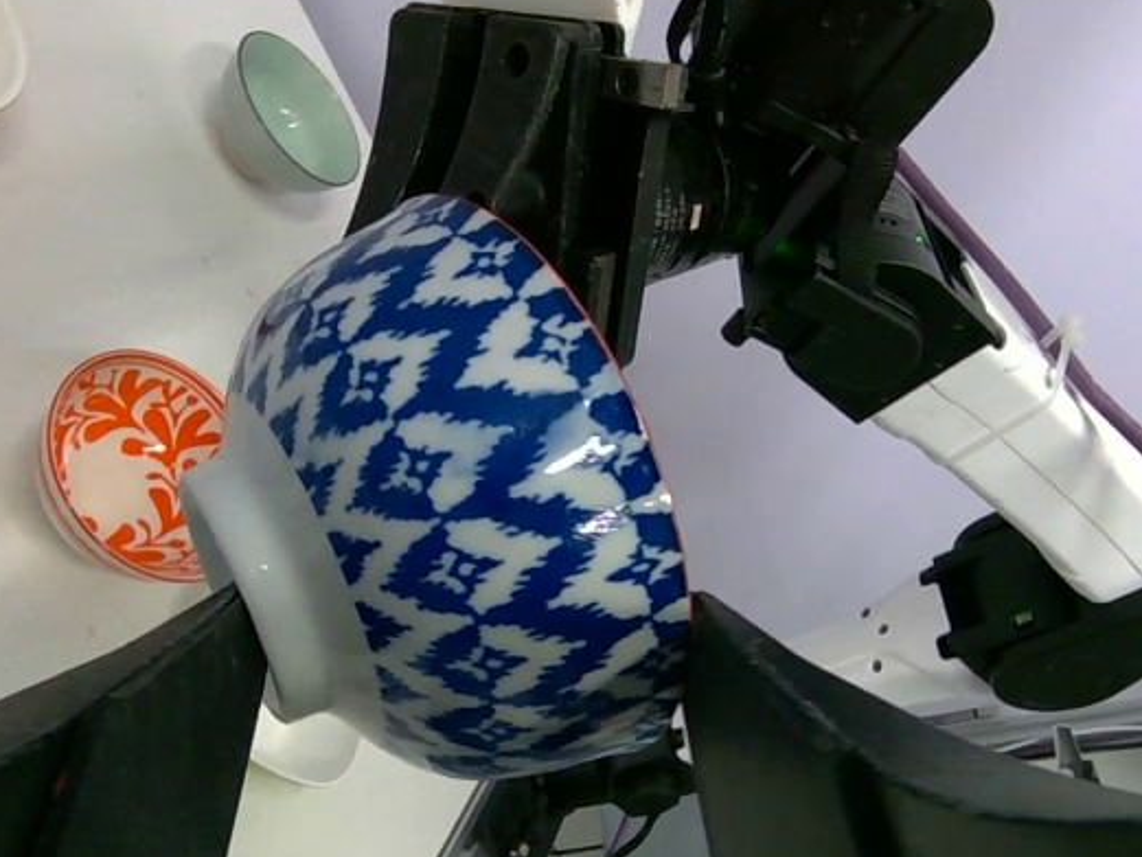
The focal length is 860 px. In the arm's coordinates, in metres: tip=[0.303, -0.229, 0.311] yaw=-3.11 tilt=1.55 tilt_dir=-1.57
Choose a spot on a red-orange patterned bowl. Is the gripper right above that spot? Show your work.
Red-orange patterned bowl: at (134, 419)
Spot straight below the gripper: (475, 605)
Gap right in the picture ~ 0.040 m (as if seen from straight overhead; perspective puts the point's pixel left of the landing spot)
Gap up in the picture ~ 0.218 m
Picture right, in the arm's axes = (cos(yaw), sin(yaw)) = (cos(-3.11), sin(-3.11)) = (-1.000, -0.032)
Picture up, in the arm's axes = (-sin(yaw), cos(yaw)) = (0.032, -1.000)
Move = gap right * picture right + gap up * picture up = 0.040 * (-1.000, -0.032) + 0.218 * (0.032, -1.000) = (-0.033, -0.219) m
Target = tip + move = (0.303, -0.229) + (-0.033, -0.219) = (0.270, -0.448) m
Length of the move = sqrt((-0.033)**2 + (-0.219)**2) = 0.221 m
Lined up (within 0.02 m)? 0.221 >= 0.02, so no
